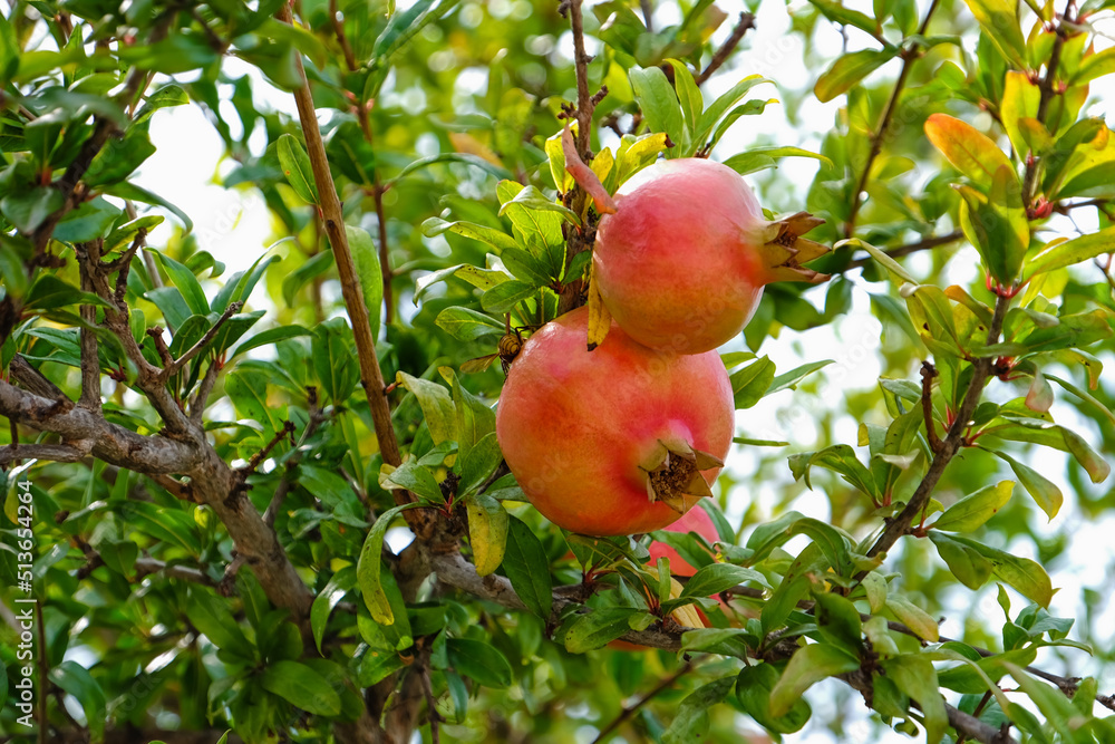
Prompt: Width of the pomegranate calyx at (679, 475) please.
Response: 27 mm

Prompt: I'm about to grab the brown branch at (947, 445). How wide is it?
Response: 7 mm

Prompt: How far from the camera would you say the green leaf at (375, 566) is?
Response: 563 mm

Prompt: How far into the scene is the brown branch at (947, 445), counting from the camera?
Response: 559 mm

